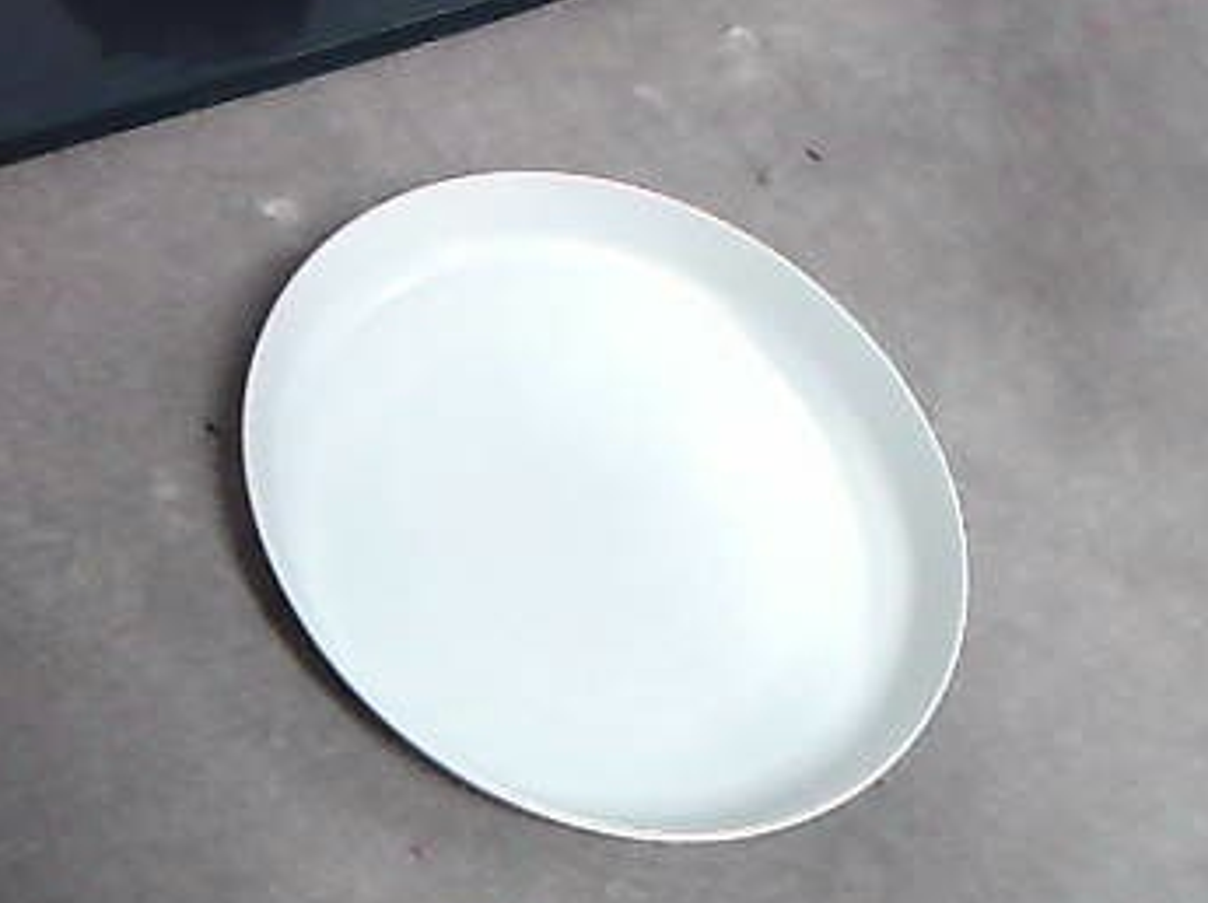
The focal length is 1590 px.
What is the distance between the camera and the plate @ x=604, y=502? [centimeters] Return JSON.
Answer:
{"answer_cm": 40.4}
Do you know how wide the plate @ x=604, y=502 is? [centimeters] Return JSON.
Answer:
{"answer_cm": 18.7}
